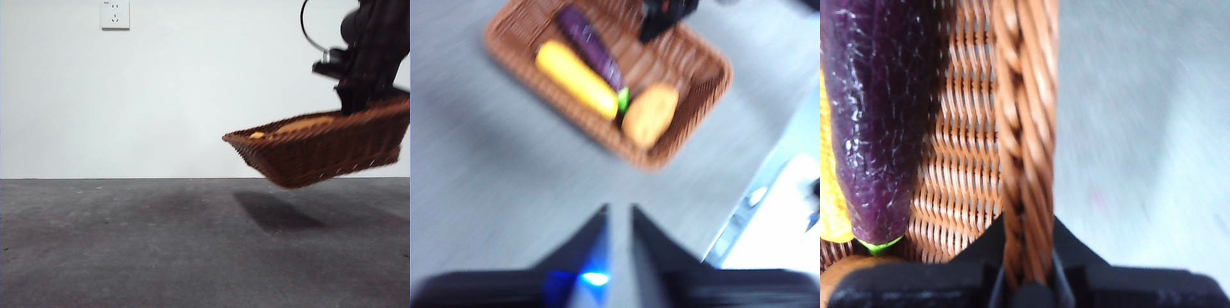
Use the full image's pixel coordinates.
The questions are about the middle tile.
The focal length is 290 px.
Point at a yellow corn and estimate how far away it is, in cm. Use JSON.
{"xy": [573, 77], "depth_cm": 45.0}
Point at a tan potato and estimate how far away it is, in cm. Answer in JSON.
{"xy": [650, 116], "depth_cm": 45.3}
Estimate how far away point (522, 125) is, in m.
0.47
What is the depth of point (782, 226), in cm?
51.8
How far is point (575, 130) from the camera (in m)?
0.48
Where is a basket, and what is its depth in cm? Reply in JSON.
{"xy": [506, 51], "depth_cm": 44.1}
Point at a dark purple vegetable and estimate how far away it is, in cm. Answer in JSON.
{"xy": [593, 51], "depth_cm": 47.0}
